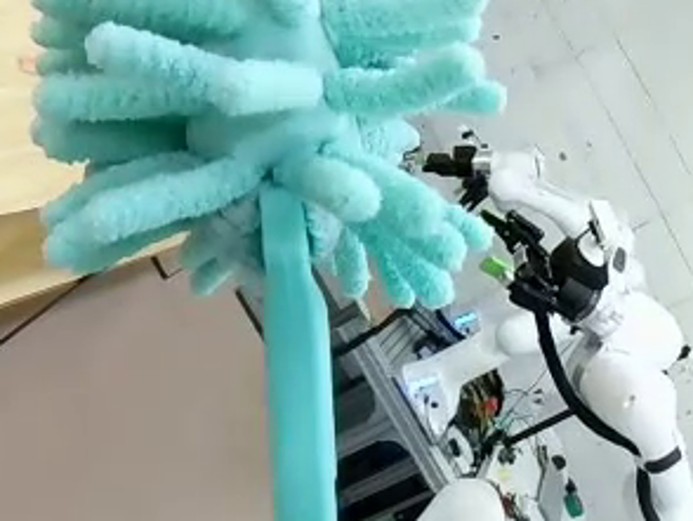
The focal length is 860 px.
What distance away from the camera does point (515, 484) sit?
2591 mm

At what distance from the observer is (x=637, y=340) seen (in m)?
1.08

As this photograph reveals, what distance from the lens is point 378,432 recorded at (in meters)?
2.34

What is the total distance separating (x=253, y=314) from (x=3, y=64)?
888 millimetres

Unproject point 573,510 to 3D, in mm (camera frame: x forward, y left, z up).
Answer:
(3042, -865, -920)

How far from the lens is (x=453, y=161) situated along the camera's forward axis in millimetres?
2401

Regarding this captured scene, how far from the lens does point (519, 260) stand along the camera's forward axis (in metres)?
1.06

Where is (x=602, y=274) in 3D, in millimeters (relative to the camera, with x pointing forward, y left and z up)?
(1049, -323, -12)

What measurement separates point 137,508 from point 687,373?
131.75 inches

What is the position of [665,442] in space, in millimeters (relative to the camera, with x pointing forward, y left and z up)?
(1037, -415, -225)

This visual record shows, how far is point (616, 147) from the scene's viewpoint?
3632 millimetres

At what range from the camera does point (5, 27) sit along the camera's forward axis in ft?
1.73

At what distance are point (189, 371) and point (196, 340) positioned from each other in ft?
0.22

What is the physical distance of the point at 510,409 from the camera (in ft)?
9.84

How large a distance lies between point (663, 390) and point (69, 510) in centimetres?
73.2

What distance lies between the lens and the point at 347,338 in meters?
2.31
